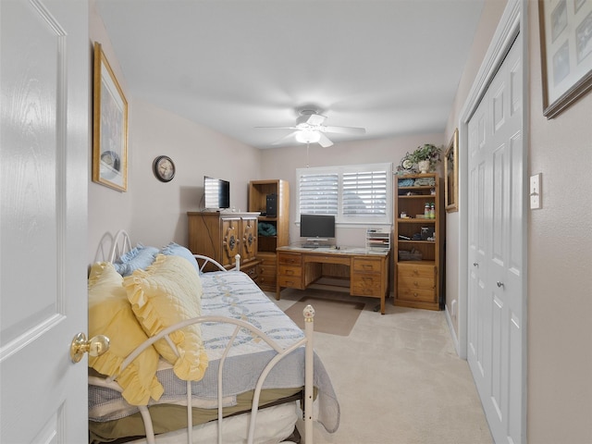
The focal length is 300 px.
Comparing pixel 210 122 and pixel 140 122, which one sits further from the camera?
pixel 210 122

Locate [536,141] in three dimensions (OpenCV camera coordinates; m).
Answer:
(0.88, -0.29, 1.09)

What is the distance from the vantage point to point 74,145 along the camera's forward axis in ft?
2.40

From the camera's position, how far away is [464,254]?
2564 mm

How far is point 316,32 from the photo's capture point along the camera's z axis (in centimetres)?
198

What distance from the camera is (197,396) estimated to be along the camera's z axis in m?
1.27

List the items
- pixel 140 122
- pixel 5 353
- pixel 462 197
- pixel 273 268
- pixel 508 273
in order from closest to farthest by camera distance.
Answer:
1. pixel 5 353
2. pixel 508 273
3. pixel 462 197
4. pixel 140 122
5. pixel 273 268

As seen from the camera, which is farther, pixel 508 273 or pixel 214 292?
pixel 214 292

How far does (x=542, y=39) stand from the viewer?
97 centimetres

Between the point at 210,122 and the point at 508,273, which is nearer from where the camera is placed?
the point at 508,273

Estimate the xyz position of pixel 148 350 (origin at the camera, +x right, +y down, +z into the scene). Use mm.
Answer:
(-594, 516, 1203)

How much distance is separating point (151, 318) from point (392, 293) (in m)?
4.06

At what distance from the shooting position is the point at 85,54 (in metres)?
0.81

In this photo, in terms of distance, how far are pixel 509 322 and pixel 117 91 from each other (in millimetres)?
2924

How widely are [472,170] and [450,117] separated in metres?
1.36

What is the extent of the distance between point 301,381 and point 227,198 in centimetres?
312

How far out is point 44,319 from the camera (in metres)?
0.61

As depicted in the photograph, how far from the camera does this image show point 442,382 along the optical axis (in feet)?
7.45

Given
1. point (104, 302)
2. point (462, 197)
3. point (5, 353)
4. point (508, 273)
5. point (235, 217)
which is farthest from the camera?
point (235, 217)

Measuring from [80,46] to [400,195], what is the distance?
13.5 feet

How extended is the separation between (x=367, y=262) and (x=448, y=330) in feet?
3.96

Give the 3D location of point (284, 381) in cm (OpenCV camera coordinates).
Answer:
(-5, 74, 138)

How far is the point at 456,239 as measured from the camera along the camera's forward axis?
9.65 feet
